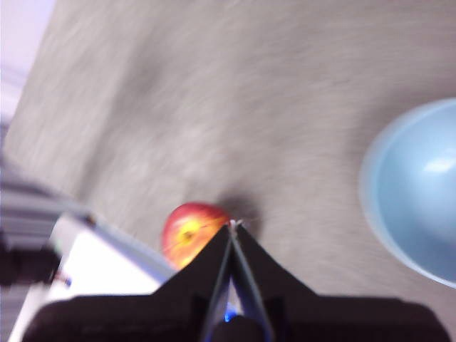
Straight-line distance, gripper fingertips to the bowl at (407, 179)? (Unit: mm) A rough figure will do. Digits only.
Answer: 196
Does aligning the hand with the apple involve moving right? (Y/N)
Answer: N
How far ahead along the tool axis is the apple from the TCP? (Unit: mm) A rough figure will do. Digits only.
Answer: 147
